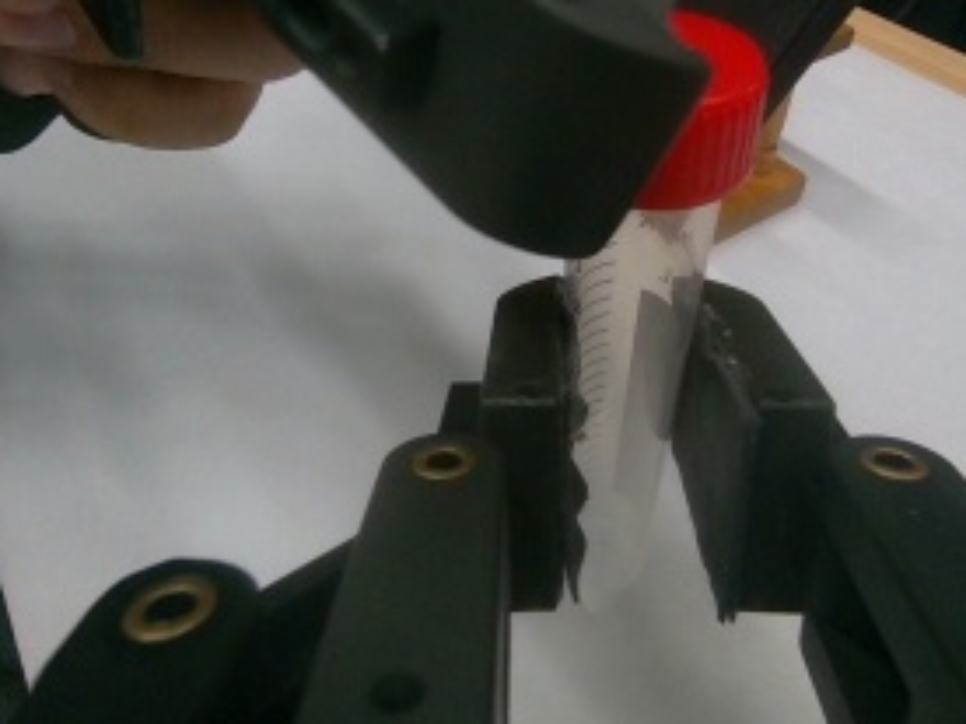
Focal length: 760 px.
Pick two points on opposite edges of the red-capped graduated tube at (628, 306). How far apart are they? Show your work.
Actual span ≈ 1.4 cm
Edge pixels: (568, 290), (690, 323)
Apparent span = √((690 − 568)² + (323 − 290)²) = 126 px
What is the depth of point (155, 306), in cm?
29.2
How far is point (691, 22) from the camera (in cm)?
8.0
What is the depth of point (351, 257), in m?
0.32
